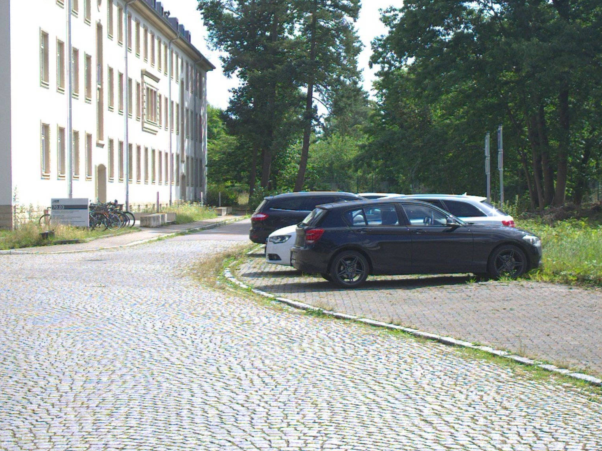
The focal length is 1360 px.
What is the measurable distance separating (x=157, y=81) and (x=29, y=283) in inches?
2177

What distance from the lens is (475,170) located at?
7798 centimetres

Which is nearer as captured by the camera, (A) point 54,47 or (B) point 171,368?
(B) point 171,368

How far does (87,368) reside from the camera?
11777 millimetres

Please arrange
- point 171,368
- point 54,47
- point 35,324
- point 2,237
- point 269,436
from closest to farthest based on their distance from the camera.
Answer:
1. point 269,436
2. point 171,368
3. point 35,324
4. point 2,237
5. point 54,47

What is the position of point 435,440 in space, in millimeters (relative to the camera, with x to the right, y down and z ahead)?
(841, 1342, 8523)

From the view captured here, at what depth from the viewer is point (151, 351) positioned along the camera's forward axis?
13425mm

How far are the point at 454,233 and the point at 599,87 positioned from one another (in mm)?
48195

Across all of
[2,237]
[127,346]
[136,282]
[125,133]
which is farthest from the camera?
[125,133]

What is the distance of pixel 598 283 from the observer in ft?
71.4

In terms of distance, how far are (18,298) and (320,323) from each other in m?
5.46

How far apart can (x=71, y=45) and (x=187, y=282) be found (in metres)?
34.3

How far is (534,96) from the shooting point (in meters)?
68.5

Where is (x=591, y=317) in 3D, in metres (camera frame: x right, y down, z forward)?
(3.63, 1.15, 17.06)

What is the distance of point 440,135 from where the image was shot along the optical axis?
6874cm

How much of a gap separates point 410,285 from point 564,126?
47898 mm

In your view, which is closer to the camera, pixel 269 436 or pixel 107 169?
pixel 269 436

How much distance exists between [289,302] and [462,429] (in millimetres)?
11584

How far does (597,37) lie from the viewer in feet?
192

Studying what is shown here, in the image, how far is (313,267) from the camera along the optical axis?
22.9 meters

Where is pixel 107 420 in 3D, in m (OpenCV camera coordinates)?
(-1.29, 1.30, 9.07)

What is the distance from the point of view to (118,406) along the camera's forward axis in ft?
31.8

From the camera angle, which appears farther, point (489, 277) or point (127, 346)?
point (489, 277)
